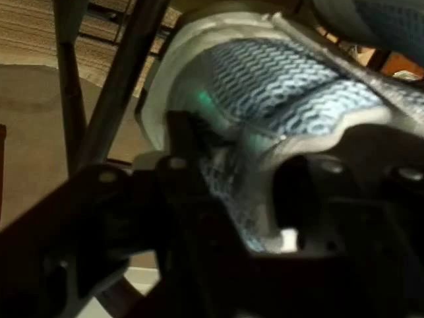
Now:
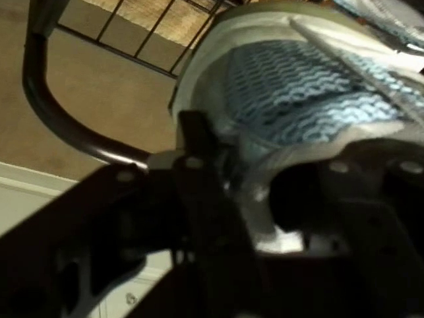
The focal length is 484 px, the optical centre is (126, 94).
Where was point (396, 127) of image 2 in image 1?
moved
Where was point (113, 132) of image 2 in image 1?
hidden
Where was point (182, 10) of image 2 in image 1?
hidden
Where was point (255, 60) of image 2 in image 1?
moved
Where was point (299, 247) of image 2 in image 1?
on the gripper
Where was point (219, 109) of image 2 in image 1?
moved
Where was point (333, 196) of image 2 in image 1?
on the gripper
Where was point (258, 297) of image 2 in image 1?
on the gripper
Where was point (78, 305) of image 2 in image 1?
on the gripper
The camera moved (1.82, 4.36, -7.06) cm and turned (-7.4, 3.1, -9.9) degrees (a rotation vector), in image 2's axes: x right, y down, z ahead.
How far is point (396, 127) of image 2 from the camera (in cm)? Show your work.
In image 1: it moved, so can't triangulate
Depth: about 13.1 cm
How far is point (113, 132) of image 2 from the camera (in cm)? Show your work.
In image 1: hidden, so can't triangulate
Depth: about 180.6 cm
